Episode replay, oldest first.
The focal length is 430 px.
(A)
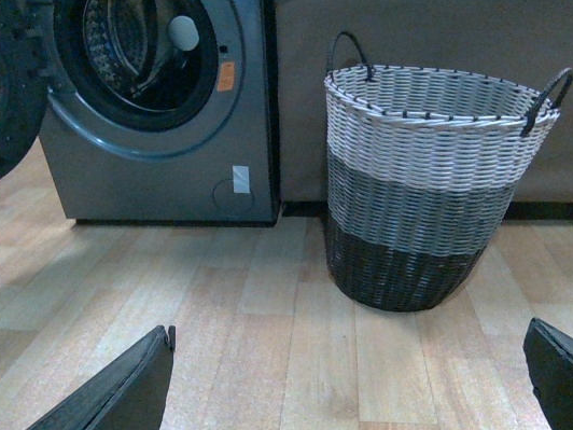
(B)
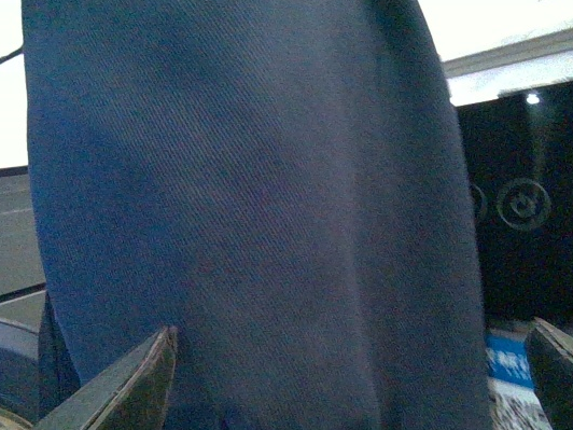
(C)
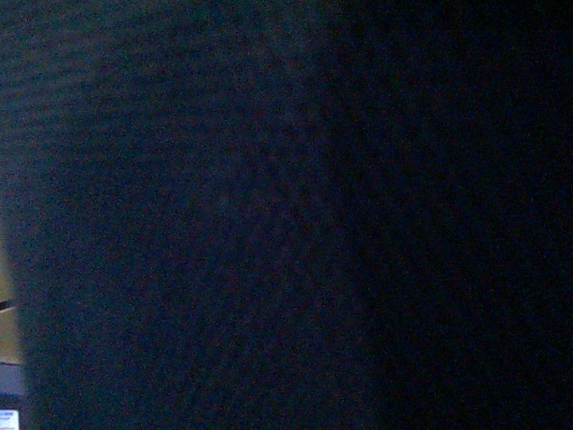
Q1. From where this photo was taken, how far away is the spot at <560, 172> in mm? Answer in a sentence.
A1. The picture puts the spot at <560, 172> at a depth of 42 millimetres.

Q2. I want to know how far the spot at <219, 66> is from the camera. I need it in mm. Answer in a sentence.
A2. From the look of it, the spot at <219, 66> is 51 millimetres from the camera.

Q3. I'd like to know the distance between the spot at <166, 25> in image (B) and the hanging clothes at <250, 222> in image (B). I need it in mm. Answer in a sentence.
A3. The hanging clothes at <250, 222> in image (B) lies at a distance from the spot at <166, 25> in image (B) of about 50 millimetres.

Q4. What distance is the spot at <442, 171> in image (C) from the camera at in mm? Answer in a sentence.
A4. Measured from the camera, the spot at <442, 171> in image (C) is 45 millimetres away.

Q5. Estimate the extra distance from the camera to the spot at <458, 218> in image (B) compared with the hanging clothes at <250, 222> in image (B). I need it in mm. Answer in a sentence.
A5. Relative to the hanging clothes at <250, 222> in image (B), the spot at <458, 218> in image (B) is further back by 46 millimetres.

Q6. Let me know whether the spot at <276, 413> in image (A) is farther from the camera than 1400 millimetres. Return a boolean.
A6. false

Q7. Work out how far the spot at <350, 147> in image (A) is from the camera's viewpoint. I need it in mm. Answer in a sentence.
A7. Seen from the camera, the spot at <350, 147> in image (A) lies at a depth of 775 millimetres.

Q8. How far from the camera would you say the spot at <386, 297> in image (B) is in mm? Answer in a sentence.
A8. The camera depth at the spot at <386, 297> in image (B) is 149 millimetres.

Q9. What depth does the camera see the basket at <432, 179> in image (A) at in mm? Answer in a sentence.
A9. The picture puts the basket at <432, 179> in image (A) at a depth of 717 millimetres.

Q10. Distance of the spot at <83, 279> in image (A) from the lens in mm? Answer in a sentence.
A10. The spot at <83, 279> in image (A) is at a depth of 1017 millimetres.

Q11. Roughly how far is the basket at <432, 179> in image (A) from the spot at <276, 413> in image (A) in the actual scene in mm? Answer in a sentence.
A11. A string stretched from the basket at <432, 179> in image (A) to the spot at <276, 413> in image (A) would measure 464 millimetres.

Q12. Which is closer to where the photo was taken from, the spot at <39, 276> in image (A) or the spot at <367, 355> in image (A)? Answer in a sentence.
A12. For the spot at <39, 276> in image (A) versus the spot at <367, 355> in image (A), closer to the camera is the spot at <367, 355> in image (A).

